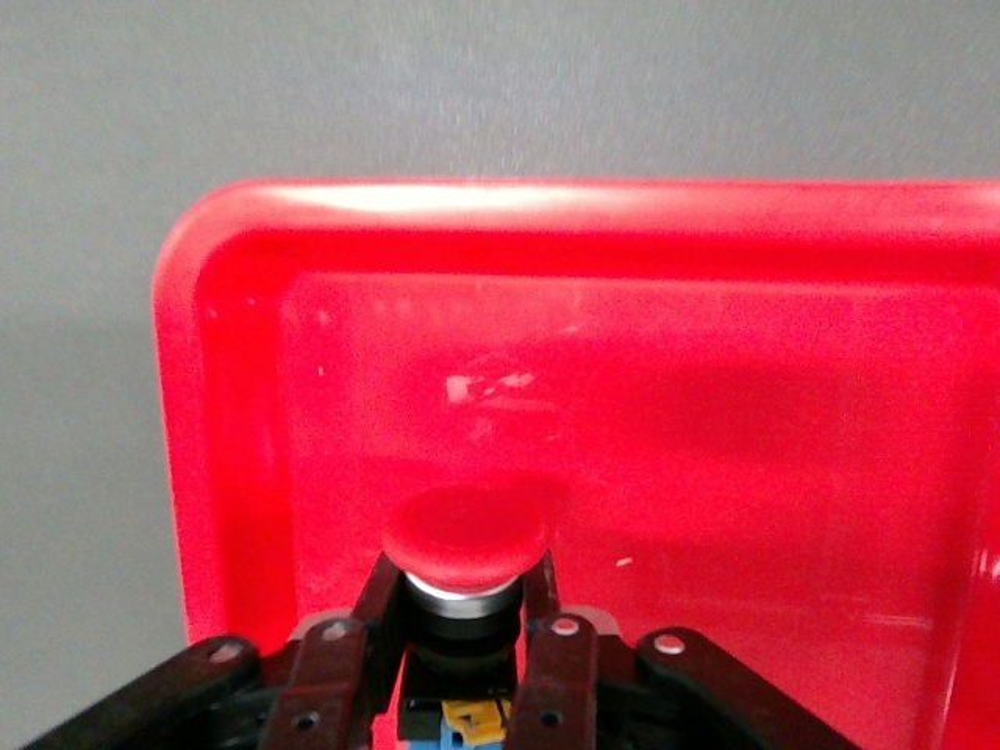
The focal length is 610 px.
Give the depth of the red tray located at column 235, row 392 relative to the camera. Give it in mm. 187
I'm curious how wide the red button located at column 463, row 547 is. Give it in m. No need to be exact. 0.04
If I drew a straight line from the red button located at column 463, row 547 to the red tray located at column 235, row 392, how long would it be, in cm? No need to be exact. 10
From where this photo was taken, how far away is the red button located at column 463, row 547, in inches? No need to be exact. 5
